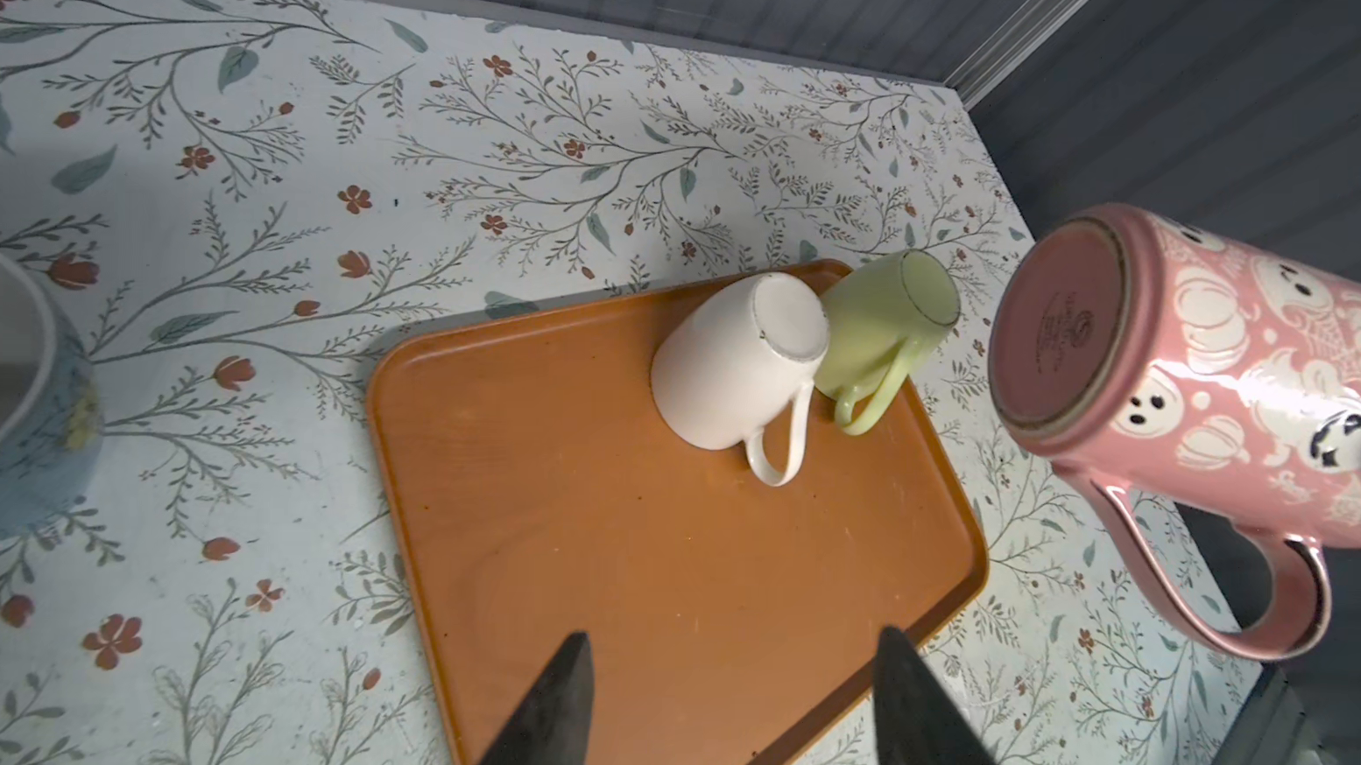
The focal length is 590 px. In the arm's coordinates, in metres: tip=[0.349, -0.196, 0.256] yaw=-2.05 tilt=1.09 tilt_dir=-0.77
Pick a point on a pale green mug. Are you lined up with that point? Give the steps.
Pale green mug: pixel (887, 320)
Spot straight below the gripper: (486, 693)
Offset right in the image ≈ 0.197 m
Offset up in the image ≈ 0.197 m
Image right, in the arm's axes = (cos(yaw), sin(yaw)) = (cos(-2.05), sin(-2.05)) = (-0.461, -0.887)
Image up, in the arm's axes = (-sin(yaw), cos(yaw)) = (0.887, -0.461)
Move = offset right × image right + offset up × image up = 0.197 × (-0.461, -0.887) + 0.197 × (0.887, -0.461) = (0.084, -0.266) m
New position = tip + move = (0.349, -0.196) + (0.084, -0.266) = (0.433, -0.462) m
Distance to move = √(0.084² + (-0.266)²) = 0.279 m
Lined up (within 0.02 m)? 0.279 ≥ 0.02, so no
